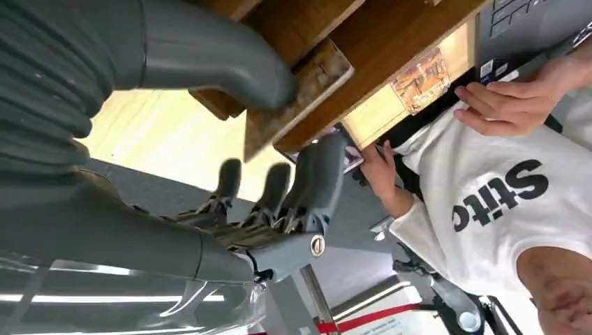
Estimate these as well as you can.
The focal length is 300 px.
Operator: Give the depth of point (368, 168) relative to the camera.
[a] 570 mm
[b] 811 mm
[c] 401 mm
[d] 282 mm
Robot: b
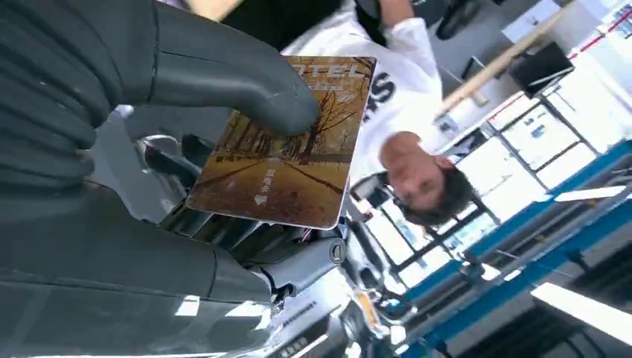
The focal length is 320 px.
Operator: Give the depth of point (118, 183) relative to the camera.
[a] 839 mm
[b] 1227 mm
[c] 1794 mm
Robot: b
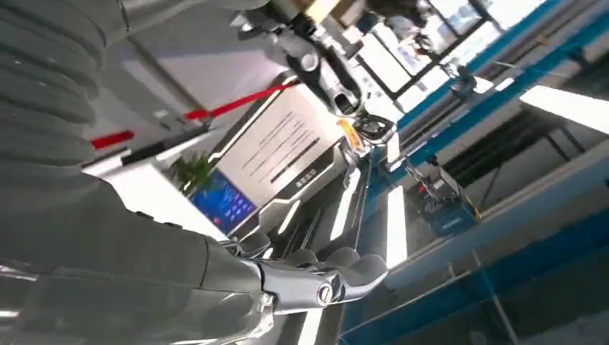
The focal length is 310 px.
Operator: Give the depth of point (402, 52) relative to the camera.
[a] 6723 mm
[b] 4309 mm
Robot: a
